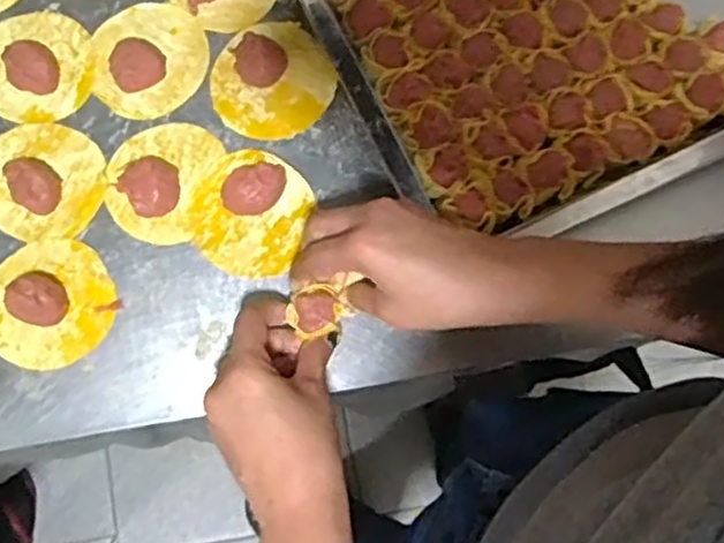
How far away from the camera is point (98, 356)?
1.557 feet

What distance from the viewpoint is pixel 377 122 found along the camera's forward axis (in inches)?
18.59

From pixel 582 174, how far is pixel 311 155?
6.78 inches

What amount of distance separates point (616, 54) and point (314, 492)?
33.7cm

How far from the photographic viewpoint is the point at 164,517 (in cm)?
124.5

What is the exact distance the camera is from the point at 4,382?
1.525 ft

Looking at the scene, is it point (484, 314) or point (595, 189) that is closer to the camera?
point (484, 314)

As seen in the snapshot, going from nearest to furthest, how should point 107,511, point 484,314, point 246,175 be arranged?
point 484,314 < point 246,175 < point 107,511

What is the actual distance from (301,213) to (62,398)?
19.2 cm

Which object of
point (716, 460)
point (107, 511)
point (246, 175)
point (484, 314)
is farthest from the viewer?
point (107, 511)

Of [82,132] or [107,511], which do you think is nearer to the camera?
[82,132]

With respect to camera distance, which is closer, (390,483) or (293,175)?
(293,175)

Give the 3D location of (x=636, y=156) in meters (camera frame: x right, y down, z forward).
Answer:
(0.170, -0.073, 0.505)

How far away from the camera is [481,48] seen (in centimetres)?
50.7

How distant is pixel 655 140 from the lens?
1.656 ft

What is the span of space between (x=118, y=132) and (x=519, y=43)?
0.889 ft

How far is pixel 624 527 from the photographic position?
0.225m

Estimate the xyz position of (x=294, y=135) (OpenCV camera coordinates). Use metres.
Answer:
(-0.046, -0.092, 0.516)

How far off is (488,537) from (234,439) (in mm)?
135

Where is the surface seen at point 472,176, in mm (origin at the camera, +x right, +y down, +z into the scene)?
(67, -59, 491)

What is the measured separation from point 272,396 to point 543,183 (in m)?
0.221

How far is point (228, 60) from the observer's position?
0.518 meters

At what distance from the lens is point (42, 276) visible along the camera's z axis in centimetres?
47.8
